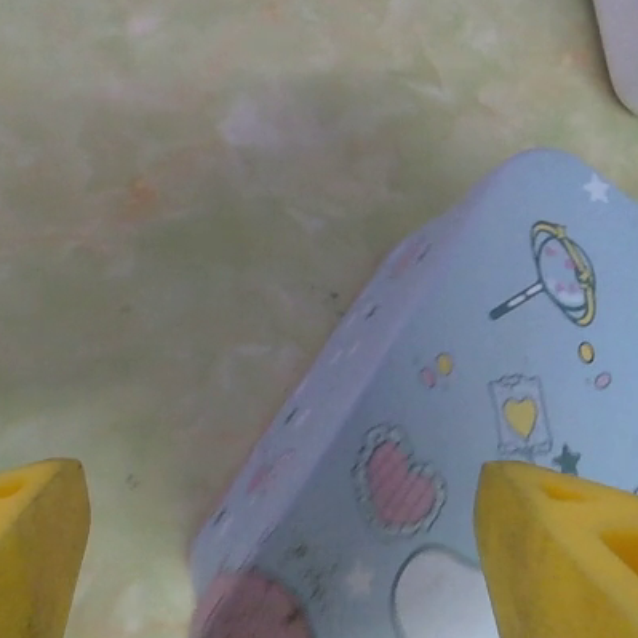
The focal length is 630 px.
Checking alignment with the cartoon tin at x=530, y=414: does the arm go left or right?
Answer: Right.
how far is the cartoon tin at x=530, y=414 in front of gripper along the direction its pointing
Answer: Approx. 2.2 cm.
